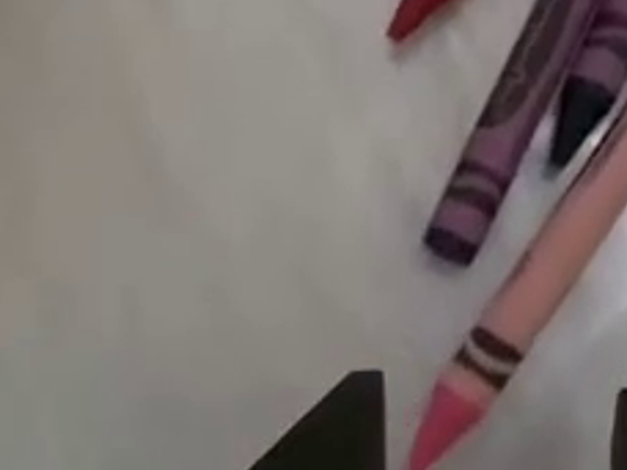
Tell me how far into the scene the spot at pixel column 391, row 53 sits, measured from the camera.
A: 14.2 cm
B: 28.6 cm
A
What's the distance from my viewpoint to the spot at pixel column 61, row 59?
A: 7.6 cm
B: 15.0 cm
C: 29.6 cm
B
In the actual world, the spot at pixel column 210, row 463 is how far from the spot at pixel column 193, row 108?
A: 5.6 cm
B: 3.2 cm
A
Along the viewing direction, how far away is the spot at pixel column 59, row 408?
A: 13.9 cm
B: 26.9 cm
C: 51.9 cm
A
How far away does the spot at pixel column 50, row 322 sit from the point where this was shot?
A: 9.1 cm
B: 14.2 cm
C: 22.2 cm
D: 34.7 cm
B
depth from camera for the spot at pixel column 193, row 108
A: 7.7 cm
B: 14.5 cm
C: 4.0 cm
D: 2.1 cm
B
